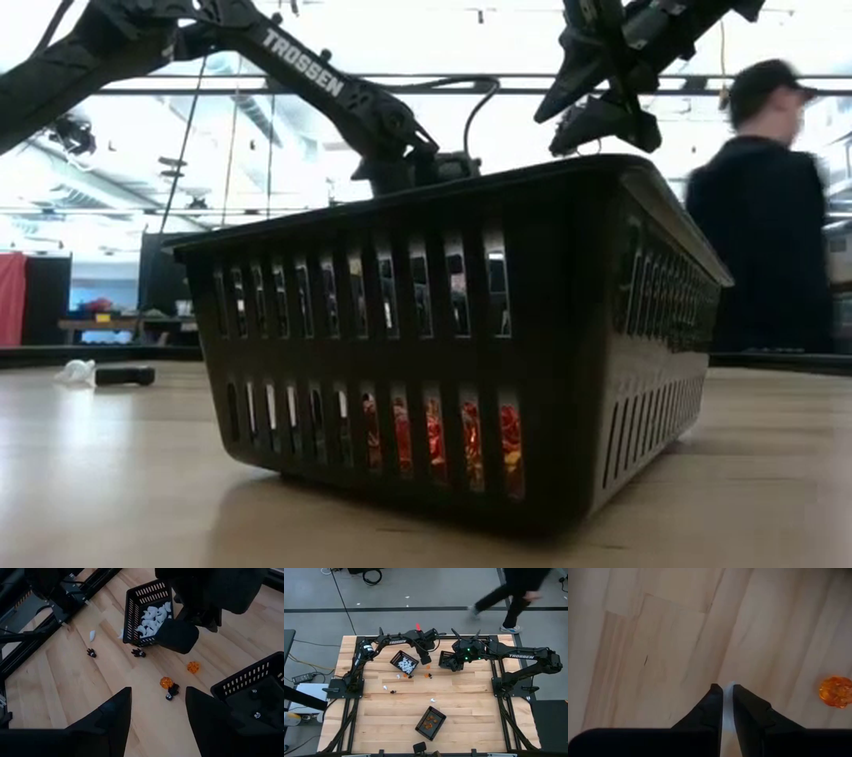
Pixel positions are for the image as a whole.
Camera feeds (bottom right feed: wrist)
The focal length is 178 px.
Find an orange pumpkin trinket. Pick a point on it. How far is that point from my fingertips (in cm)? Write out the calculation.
Where the fingertips would meet: pixel (731, 693), depth ≈ 11.0 cm
Orange pumpkin trinket: pixel (837, 692), depth ≈ 12.5 cm
Forward = object depth - fingertip depth = 12.5 - 11.0 = 1.5 cm
Right of the fingertips ≈ 7.7 cm
Down from the fingertips ≈ 0.2 cm
Distance = √(forward² + right² + down²) = √(1.5² + 7.7² + 0.2²) = 7.8 cm
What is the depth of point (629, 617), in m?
0.126
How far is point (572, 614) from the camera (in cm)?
12.6
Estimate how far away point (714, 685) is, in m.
0.101
